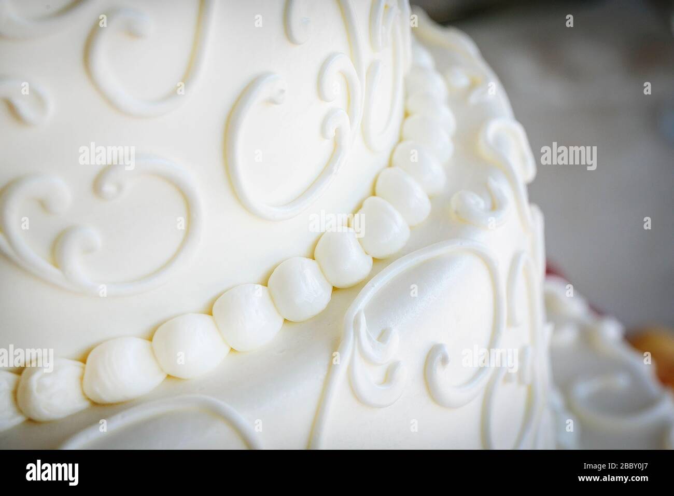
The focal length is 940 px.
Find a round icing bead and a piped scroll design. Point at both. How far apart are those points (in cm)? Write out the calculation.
Round icing bead: at (121, 370), depth ≈ 16.8 cm
Piped scroll design: at (390, 338), depth ≈ 17.8 cm
Offset in the image plane ≈ 4.9 cm
Depth offset = 17.8 - 16.8 = 1.0 cm
Distance = sqrt(offset in the image plane^2 + depth offset^2) = sqrt(4.9^2 + 1.0^2) = 5.0 cm
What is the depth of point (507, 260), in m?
0.204
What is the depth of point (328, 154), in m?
0.184
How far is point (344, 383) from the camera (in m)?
0.174
